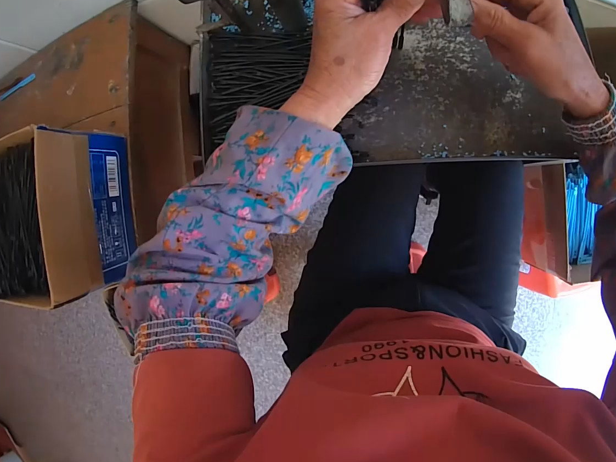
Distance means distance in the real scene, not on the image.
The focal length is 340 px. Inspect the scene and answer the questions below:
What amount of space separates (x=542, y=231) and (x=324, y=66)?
1.643 ft

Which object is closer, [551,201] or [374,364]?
[374,364]

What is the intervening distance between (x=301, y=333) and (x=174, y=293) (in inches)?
10.60

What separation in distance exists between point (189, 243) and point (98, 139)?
0.232 meters

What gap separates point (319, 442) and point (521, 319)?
1.047m

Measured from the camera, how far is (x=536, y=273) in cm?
66.1

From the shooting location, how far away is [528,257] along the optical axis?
0.553m

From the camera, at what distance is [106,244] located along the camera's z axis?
35.5 centimetres

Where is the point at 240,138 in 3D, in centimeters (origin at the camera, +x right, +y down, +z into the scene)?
(-4.8, -6.5, 22.9)

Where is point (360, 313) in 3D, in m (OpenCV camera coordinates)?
(0.065, 0.102, 0.406)

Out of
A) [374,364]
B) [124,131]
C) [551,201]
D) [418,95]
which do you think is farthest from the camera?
[551,201]

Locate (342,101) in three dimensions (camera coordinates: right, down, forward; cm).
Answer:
(2.4, -8.9, 21.9)

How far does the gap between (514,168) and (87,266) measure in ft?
1.755

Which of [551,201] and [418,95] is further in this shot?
[551,201]

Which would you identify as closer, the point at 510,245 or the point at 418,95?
the point at 418,95

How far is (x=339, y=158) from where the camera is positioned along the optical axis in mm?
253

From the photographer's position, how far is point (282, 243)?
102.3 centimetres

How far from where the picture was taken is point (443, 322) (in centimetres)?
35.6

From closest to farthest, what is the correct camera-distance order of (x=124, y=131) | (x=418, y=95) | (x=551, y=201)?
1. (x=418, y=95)
2. (x=124, y=131)
3. (x=551, y=201)

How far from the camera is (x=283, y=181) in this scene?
0.775ft

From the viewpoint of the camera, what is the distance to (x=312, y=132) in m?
0.224

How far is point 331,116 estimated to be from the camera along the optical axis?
232mm

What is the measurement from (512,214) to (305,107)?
0.337 metres
